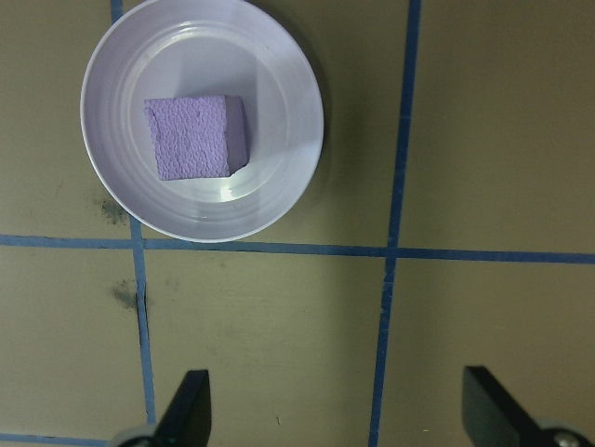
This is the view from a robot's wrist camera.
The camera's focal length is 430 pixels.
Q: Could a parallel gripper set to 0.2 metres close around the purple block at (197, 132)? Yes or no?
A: yes
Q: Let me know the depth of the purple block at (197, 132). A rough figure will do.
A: 0.31 metres or so.
